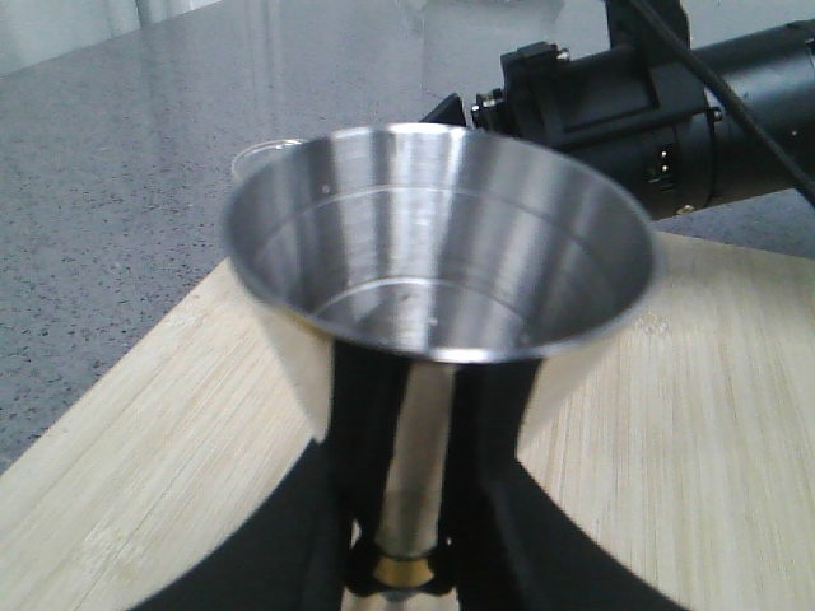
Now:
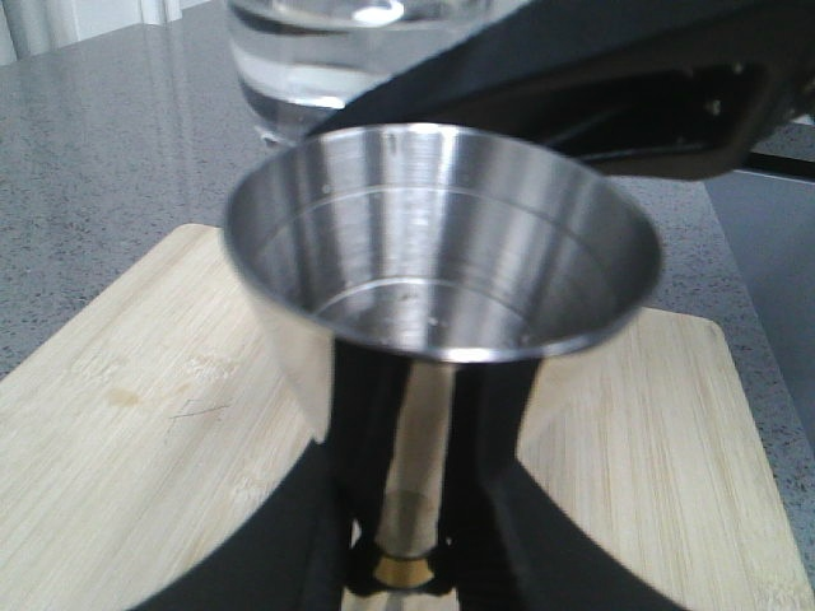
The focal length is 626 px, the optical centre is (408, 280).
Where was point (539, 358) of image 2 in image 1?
on the gripper
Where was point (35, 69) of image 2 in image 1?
[158, 35]
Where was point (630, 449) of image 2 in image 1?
[750, 365]
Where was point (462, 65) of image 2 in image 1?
out of view
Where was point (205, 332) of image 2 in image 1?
hidden
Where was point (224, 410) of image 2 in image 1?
hidden
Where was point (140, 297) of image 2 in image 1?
hidden
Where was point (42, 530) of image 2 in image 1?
[254, 395]
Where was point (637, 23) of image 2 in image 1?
out of view
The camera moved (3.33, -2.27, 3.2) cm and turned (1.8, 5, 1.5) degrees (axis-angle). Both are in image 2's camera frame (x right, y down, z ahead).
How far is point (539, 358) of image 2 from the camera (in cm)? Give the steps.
In image 1: it moves with the camera, so can't triangulate
Estimated depth ≈ 5.4 cm
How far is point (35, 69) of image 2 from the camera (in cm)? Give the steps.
In image 1: (158, 35)
Lens distortion: small
With the camera's turn undone = (158, 35) rotated by (-1.8, -5, -1.5) degrees = (89, 56)
Disparity in x = 89 - 35 = 54 px
Pixels from centre = 89 - 408 = -319 px
Depth = (focal length * move right - pixels from centre * move ahead) / disparity = (626 * 3.33 - (-319) * 3.2) / 54 = (2084.58 - (-1020.8)) / 54 = 3105.38 / 54 = 57.5 cm
